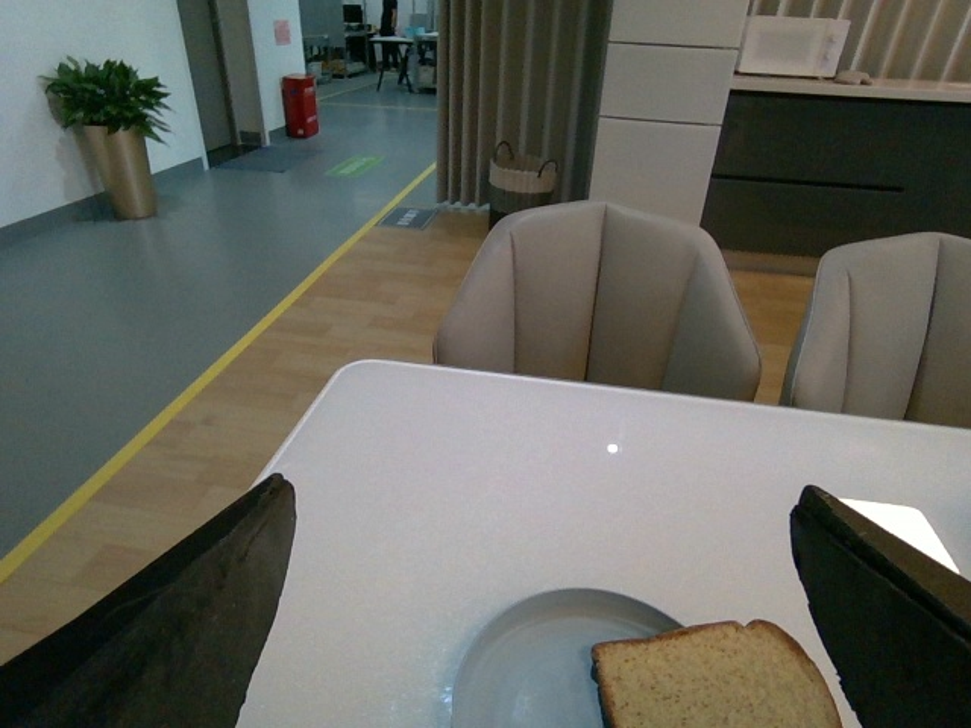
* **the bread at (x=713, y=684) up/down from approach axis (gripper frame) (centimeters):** down 30.4
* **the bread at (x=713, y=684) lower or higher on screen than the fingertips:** lower
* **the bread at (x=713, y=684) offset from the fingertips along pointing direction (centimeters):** 16.0
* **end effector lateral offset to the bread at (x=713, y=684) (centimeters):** right 14.1
